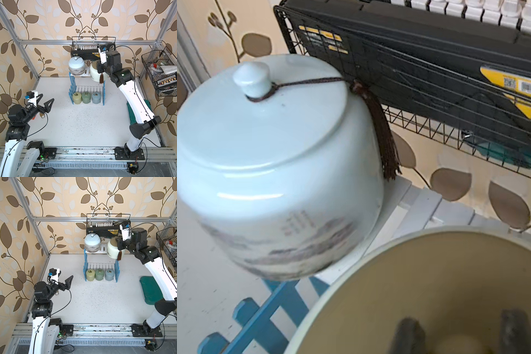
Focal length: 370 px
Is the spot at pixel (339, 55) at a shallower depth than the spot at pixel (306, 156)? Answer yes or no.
no
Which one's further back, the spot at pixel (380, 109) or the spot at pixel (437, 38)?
the spot at pixel (380, 109)
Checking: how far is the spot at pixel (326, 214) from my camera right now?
around 24.2 centimetres
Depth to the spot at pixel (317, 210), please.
around 23.8 centimetres
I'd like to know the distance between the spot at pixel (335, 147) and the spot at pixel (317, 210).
around 3.6 centimetres
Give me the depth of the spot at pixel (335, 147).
around 23.2 centimetres
